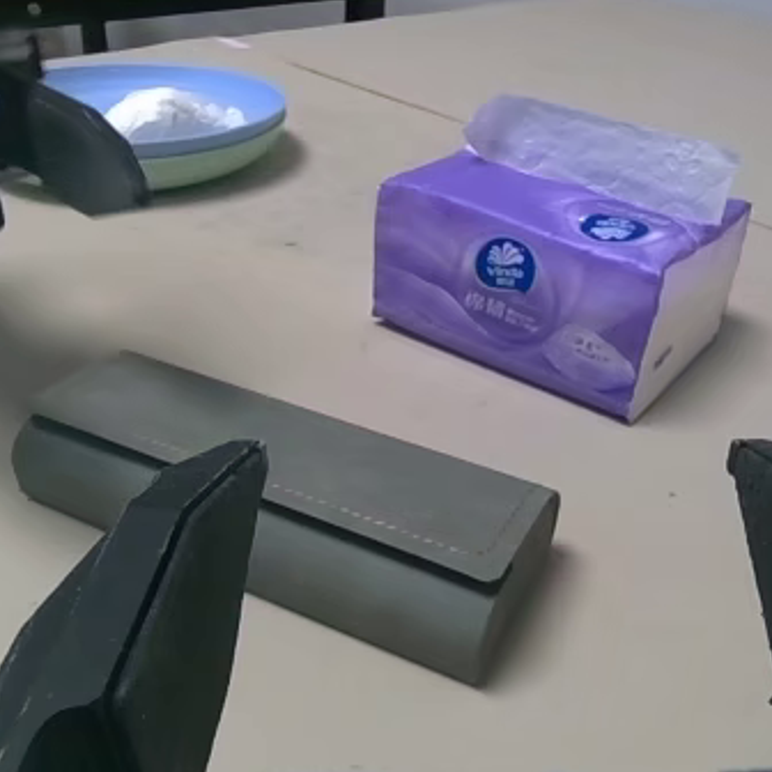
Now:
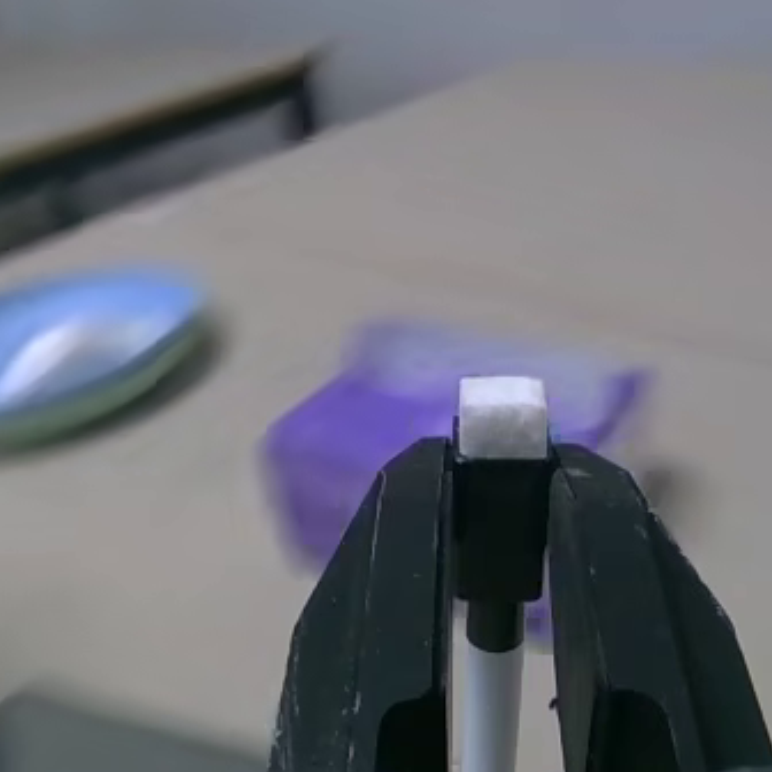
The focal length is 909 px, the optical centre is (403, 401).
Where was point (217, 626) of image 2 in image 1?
[305, 358]
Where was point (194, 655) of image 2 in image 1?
[283, 376]
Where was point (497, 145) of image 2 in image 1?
[570, 52]
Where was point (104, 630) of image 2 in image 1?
[191, 345]
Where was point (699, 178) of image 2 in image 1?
[769, 111]
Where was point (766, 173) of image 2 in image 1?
out of view
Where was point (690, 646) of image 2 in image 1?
on the gripper
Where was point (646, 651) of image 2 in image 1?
on the gripper
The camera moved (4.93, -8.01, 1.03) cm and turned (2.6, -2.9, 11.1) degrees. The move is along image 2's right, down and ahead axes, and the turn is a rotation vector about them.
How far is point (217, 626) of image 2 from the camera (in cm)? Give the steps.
In image 1: (305, 358)
Lens distortion: small
With the camera's turn undone = (305, 358) rotated by (-2.6, 2.9, -11.1) degrees = (349, 414)
Shift in y = 414 − 626 = -212 px
Pixels from centre = 414 − 401 = 13 px
Depth = (focal length × move down − pixels from centre × move ahead) / shift = (909 × (-8.01) − 13 × 1.03) / (-212) = (-7281.09 − 13.39) / (-212) = -7294.48 / (-212) = 34.4 cm
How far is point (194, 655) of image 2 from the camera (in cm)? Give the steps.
In image 1: (283, 376)
Lens distortion: small
With the camera's turn undone = (283, 376) rotated by (-2.6, 2.9, -11.1) degrees = (331, 436)
Shift in y = 436 − 655 = -219 px
Pixels from centre = 436 − 401 = 35 px
Depth = (focal length × move down − pixels from centre × move ahead) / shift = (909 × (-8.01) − 35 × 1.03) / (-219) = (-7281.09 − 36.05) / (-219) = -7317.14 / (-219) = 33.4 cm
